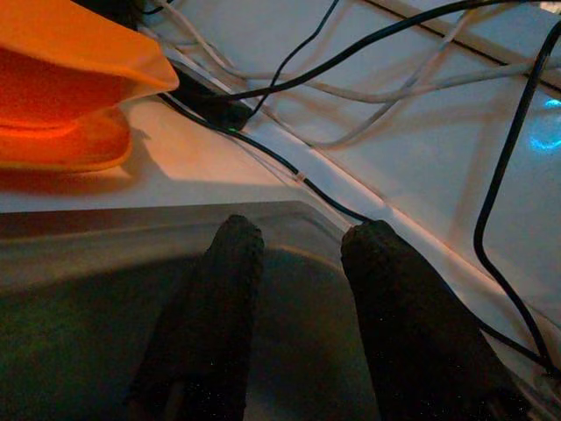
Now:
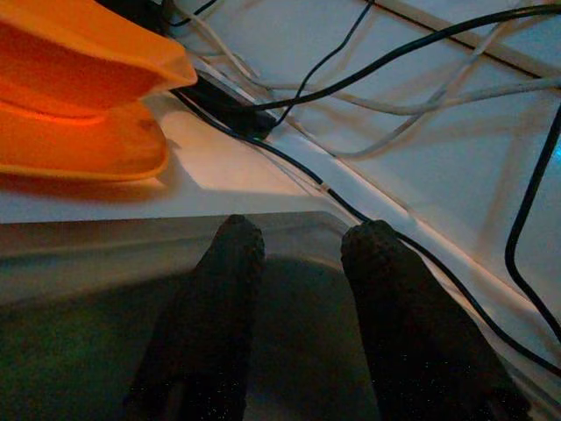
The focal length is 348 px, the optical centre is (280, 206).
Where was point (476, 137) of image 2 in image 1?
[447, 124]
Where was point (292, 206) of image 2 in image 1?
[266, 196]
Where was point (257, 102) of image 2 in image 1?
[232, 91]
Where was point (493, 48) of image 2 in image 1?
[462, 36]
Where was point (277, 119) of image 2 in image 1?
[252, 109]
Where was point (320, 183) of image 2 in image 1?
[296, 173]
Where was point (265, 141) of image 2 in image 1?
[241, 132]
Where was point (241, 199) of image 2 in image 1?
[213, 189]
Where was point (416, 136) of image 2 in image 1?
[390, 124]
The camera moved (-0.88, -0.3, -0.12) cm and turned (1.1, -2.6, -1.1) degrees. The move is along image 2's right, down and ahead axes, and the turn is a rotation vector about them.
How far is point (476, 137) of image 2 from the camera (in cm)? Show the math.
In image 1: (447, 124)
Lens distortion: small
With the camera's turn undone = (447, 124) rotated by (-1.1, 2.6, 1.1) degrees = (468, 133)
Shift in x = 468 - 476 = -8 px, too small to triangulate
Depth: about 31.5 cm
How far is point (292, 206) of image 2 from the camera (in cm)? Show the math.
In image 1: (266, 196)
Lens distortion: small
With the camera's turn undone = (266, 196) rotated by (-1.1, 2.6, 1.1) degrees = (282, 203)
Shift in x = 282 - 292 = -10 px
Pixels from centre = 282 - 280 = 2 px
Depth = (focal length * move right - pixels from centre * move ahead) / shift = (348 * (-0.88) - 2 * (-0.12)) / (-10) = (-306.24 - (-0.24)) / (-10) = -306 / (-10) = 30.6 cm
